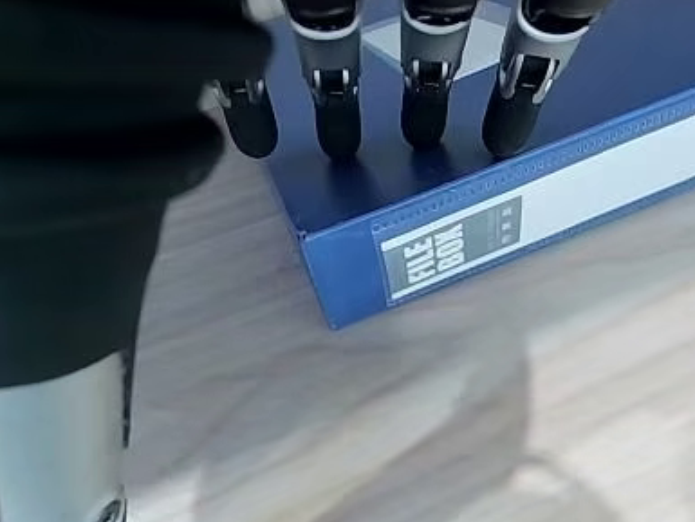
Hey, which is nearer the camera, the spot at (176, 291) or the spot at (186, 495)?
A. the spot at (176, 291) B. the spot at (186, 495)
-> B
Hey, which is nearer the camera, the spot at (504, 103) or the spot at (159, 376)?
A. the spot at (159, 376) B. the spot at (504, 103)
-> B
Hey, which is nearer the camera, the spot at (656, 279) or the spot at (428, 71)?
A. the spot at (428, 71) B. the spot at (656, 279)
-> A
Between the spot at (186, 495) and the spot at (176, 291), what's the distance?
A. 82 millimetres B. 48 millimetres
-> A
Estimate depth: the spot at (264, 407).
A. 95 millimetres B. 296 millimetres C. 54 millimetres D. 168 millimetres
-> D
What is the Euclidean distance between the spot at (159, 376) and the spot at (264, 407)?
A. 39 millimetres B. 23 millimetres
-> A
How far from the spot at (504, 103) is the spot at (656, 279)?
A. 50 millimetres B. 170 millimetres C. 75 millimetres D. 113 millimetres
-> C
